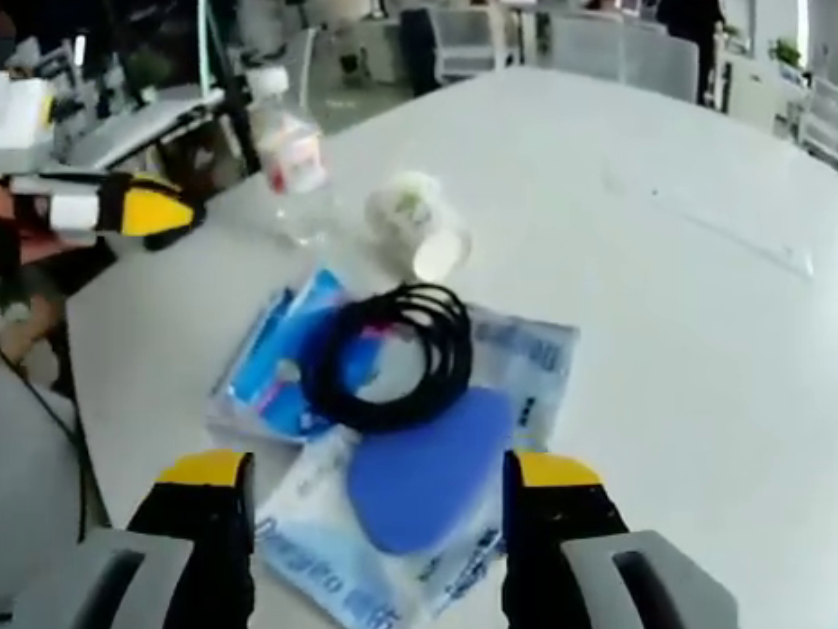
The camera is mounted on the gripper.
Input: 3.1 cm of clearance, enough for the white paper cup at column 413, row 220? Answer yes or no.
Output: No
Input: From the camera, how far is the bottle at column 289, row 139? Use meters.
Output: Roughly 0.311 m.
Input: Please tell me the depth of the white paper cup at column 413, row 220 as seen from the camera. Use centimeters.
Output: It's about 29.1 cm away.
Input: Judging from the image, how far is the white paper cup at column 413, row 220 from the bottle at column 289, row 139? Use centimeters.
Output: Best guess: 13.1 cm.
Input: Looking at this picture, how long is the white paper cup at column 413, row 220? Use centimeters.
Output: Roughly 9.2 cm.
